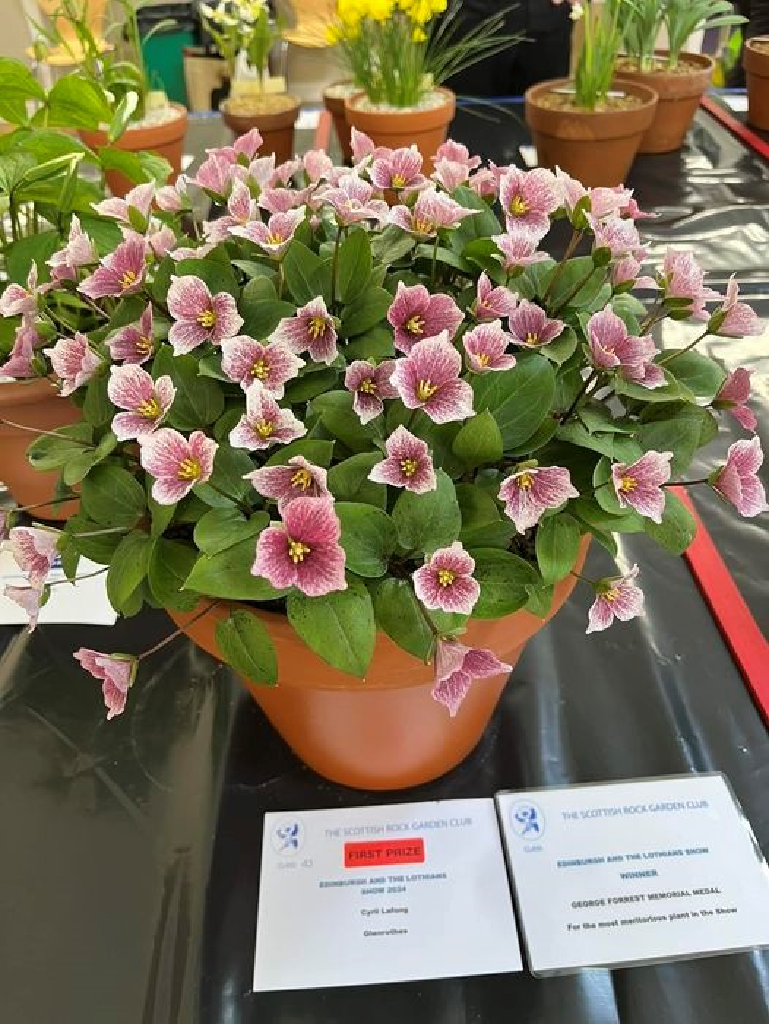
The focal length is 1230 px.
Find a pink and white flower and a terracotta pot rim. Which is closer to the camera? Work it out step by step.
Pink and white flower: pixel (303, 549), depth ≈ 57.8 cm
Terracotta pot rim: pixel (591, 113), depth ≈ 143.0 cm
Depths: 57.8 < 143.0
Closer to the camera: pink and white flower
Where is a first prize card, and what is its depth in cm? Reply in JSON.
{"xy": [383, 896], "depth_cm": 74.4}
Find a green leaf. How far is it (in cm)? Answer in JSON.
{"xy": [336, 625], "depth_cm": 61.3}
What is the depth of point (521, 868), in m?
0.755
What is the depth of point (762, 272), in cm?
132.7
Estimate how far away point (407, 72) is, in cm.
153.7
